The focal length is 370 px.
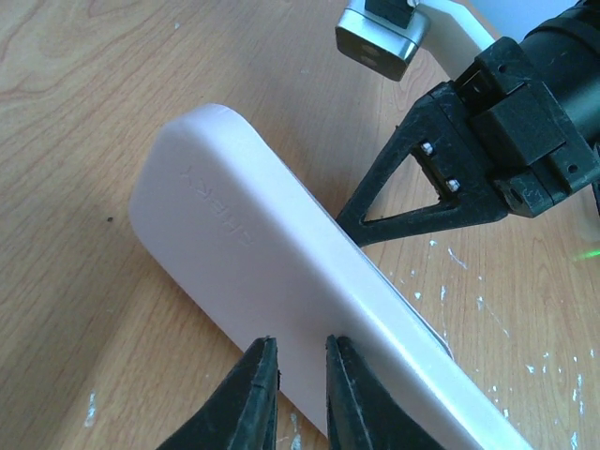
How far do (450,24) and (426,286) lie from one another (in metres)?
0.144

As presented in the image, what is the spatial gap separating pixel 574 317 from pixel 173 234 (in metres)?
0.347

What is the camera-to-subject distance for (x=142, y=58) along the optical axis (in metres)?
0.184

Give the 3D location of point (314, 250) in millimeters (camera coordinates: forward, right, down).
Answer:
(92, 4, 6)

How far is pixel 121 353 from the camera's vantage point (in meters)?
0.130

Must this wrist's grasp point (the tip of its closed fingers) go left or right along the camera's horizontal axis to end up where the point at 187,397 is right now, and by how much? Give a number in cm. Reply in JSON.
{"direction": "left", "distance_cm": 4.2}

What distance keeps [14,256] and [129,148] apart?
0.063 meters

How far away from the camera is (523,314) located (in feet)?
0.895

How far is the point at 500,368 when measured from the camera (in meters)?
0.234

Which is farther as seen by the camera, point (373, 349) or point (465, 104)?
point (465, 104)

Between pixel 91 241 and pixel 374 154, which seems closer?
pixel 91 241

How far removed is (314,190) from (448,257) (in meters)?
0.111

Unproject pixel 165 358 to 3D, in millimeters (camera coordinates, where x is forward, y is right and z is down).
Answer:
(137, -49, 49)

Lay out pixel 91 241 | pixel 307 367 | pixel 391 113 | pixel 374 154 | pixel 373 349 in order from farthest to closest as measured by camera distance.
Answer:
pixel 391 113 > pixel 374 154 > pixel 91 241 > pixel 307 367 > pixel 373 349

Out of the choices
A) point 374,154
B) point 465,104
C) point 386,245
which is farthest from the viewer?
point 374,154

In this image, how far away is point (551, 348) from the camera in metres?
0.275

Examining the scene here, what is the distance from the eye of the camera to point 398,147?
0.564 ft

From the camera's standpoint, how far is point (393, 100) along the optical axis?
0.295m

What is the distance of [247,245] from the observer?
101mm

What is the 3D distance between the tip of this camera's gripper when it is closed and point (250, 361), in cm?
2.2

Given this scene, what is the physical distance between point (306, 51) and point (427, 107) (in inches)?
5.15

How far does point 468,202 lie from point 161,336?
14.4 cm

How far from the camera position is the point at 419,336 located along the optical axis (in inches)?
3.77

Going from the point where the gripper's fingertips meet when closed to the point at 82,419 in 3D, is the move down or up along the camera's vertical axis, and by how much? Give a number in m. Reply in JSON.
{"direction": "down", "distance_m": 0.027}

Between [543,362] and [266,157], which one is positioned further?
[543,362]

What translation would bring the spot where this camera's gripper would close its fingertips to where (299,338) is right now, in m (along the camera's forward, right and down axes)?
(0.014, -0.001, -0.002)

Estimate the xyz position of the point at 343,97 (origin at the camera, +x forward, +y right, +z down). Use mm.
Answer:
(261, 33, -92)
